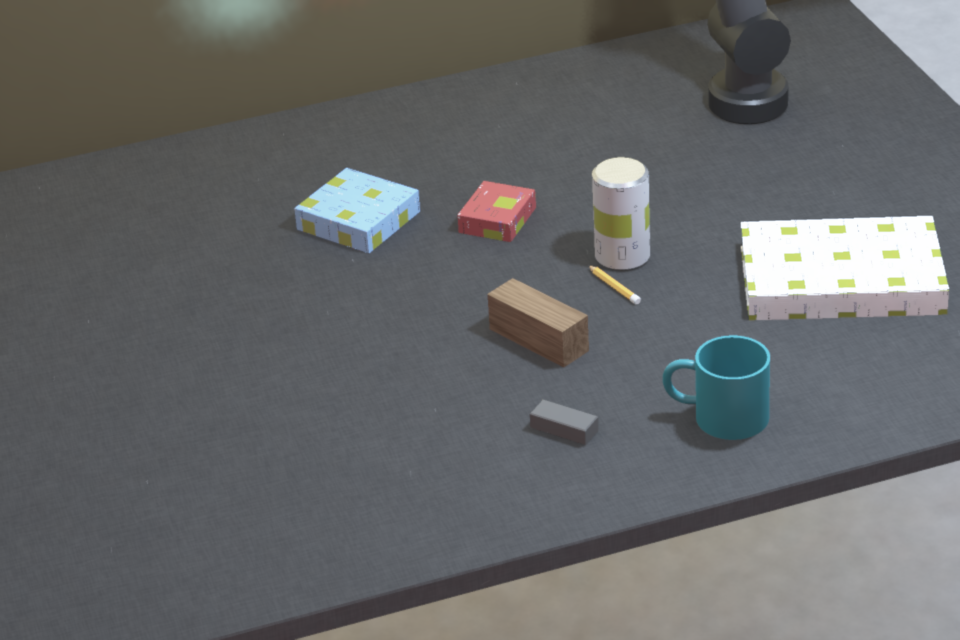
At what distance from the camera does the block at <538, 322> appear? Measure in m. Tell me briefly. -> Roughly 2.72 m from the viewpoint.
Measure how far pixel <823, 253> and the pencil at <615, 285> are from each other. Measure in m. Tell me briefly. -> My estimate is 0.25 m.
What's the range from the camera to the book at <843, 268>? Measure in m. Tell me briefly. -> It's 2.80 m away.
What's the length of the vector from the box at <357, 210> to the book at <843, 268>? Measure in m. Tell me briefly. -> It comes to 0.60 m.
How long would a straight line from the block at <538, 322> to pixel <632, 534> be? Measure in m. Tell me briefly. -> Roughly 0.33 m.
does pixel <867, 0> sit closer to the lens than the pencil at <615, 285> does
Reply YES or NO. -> NO
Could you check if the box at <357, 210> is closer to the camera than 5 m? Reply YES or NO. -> YES
